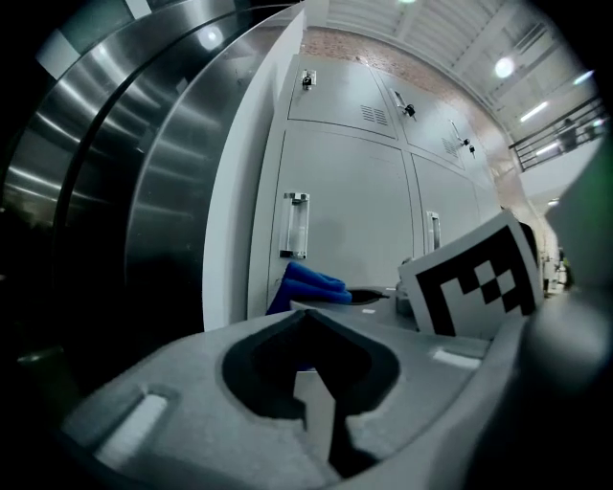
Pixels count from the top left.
The handle at [297, 225] is at a depth of 8.8 inches.
Between the point at [366, 249] and the cloth at [309, 284], the one that comes first in depth is the cloth at [309, 284].
The camera is separated from the point at [372, 160] by 9.9 inches.
From the lens, the point at [234, 233] is about 8.6 inches away.
The distance between the lens and the point at [322, 248] is 8.8 inches.
The point at [378, 240] and the point at [192, 161] differ in depth, and the closer of them is the point at [192, 161].
